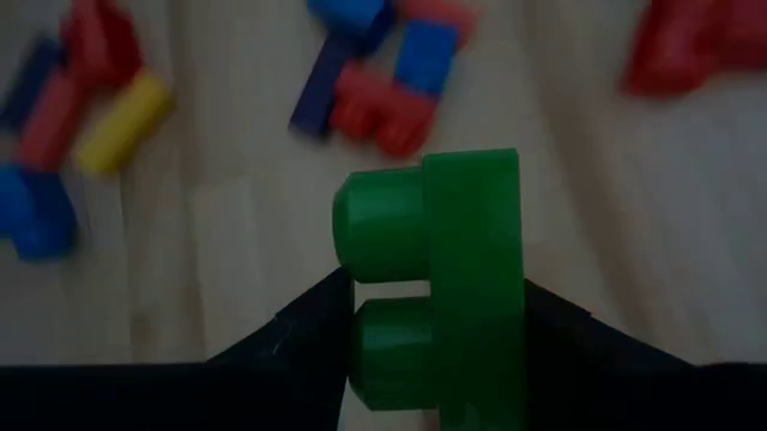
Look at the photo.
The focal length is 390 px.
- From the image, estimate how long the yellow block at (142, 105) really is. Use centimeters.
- 7.9 cm
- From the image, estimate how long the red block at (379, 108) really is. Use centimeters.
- 6.5 cm
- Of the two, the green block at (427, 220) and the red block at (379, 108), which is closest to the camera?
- the green block
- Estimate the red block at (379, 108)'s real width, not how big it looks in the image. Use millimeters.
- 35 mm
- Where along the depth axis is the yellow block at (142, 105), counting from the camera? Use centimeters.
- 26.8 cm
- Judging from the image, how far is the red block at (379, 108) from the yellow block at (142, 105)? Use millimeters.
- 168 mm
